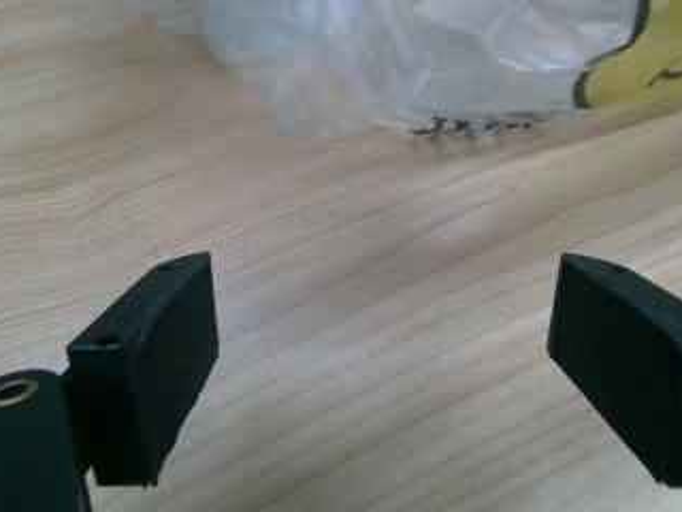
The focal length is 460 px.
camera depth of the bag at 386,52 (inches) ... 5
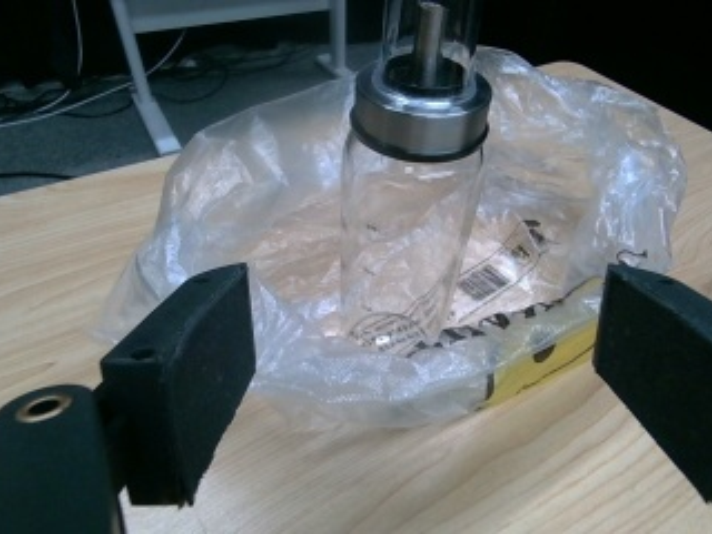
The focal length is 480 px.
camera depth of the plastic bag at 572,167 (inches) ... 14
